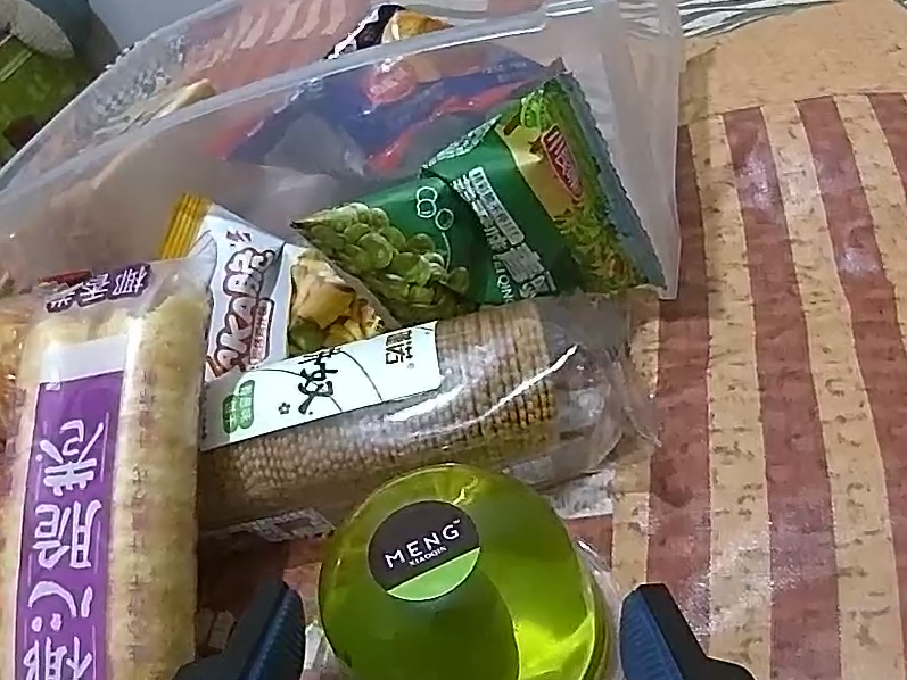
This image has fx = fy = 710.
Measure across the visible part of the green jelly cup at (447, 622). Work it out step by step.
Physical size: about 4.2 cm
Endpoints: (338, 661), (589, 573)
Size in pixels = sqrt((589 - 338)^2 + (661 - 573)^2) = 266 px
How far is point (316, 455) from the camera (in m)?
0.139
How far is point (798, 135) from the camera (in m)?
0.175
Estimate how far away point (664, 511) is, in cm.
13.1
